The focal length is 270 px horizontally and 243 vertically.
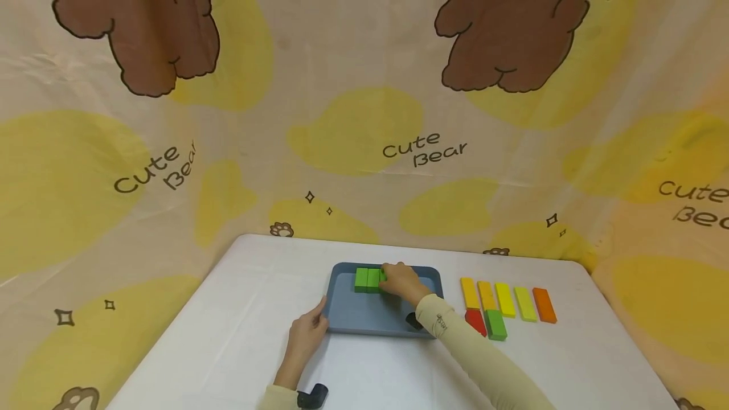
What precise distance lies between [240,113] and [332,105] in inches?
7.94

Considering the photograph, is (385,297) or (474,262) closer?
(385,297)

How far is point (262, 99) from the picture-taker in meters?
0.560

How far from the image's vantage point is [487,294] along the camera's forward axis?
0.658 m

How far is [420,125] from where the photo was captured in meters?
0.568

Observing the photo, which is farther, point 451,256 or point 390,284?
point 451,256

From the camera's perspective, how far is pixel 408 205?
27.50 inches

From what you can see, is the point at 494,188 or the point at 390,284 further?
the point at 494,188

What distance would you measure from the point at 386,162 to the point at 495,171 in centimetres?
25.0

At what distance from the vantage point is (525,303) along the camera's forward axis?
2.087 feet

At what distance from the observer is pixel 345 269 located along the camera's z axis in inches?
28.00

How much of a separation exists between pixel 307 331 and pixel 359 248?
329 mm

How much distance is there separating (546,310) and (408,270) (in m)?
0.347

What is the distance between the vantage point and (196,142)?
1.871 feet

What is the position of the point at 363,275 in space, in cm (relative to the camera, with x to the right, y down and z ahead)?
(-1.2, 19.9, 67.9)

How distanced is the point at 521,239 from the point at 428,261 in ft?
0.845

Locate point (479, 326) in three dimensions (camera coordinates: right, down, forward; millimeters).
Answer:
(236, 289, 575)

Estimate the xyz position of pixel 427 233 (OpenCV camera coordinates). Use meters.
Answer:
(0.163, 0.089, 0.744)

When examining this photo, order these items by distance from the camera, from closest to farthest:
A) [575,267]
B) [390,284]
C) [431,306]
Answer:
1. [431,306]
2. [390,284]
3. [575,267]

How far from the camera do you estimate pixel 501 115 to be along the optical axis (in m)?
0.538

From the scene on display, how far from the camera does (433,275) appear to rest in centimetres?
70.1

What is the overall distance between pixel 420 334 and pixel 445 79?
1.912ft

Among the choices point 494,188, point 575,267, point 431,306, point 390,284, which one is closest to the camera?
point 431,306
